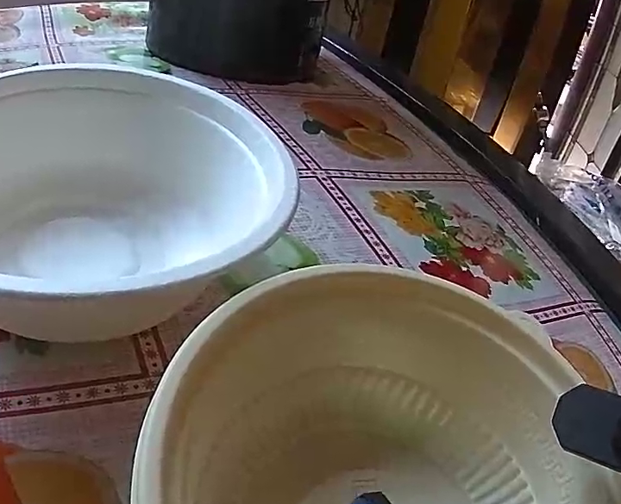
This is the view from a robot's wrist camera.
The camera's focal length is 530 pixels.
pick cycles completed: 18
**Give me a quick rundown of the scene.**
Two bowls, one white and one cream, sit on a table with a fruit and flower print cloth. A dark rounded object stands behind them near the top of the view. Gripper parts show at the bottom and right edges, and there is some clear crinkled plastic off to the right.

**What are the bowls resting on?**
They are sitting on a table covered with a patterned tablecloth.

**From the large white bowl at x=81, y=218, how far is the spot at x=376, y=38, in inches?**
About 53.5 inches.

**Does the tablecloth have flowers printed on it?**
Yes, there are red, yellow and pink flowers printed on it.

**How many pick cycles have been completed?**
18 pick cycles

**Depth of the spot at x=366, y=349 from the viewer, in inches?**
About 6.5 inches.

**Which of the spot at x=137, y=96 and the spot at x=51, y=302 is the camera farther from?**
The spot at x=137, y=96.

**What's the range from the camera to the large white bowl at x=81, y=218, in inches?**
About 8.3 inches.

